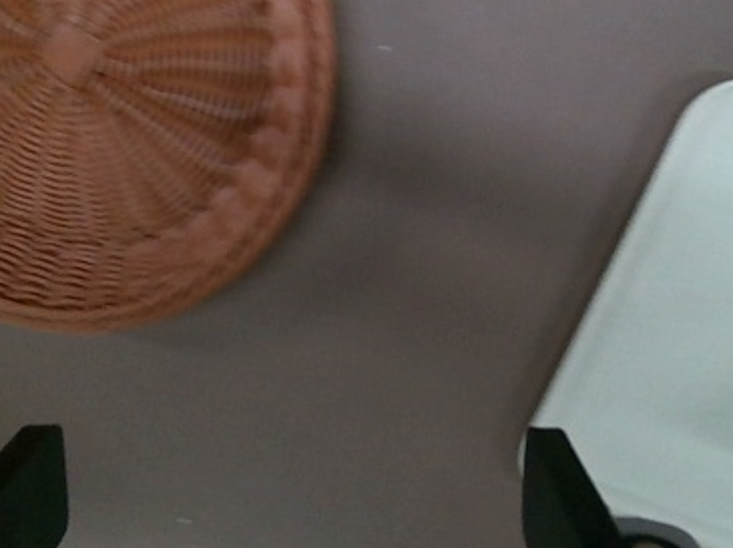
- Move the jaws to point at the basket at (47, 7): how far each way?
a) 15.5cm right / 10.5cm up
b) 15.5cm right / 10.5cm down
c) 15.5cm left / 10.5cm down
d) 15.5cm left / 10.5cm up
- d)
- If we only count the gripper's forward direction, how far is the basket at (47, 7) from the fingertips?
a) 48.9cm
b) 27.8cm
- b)
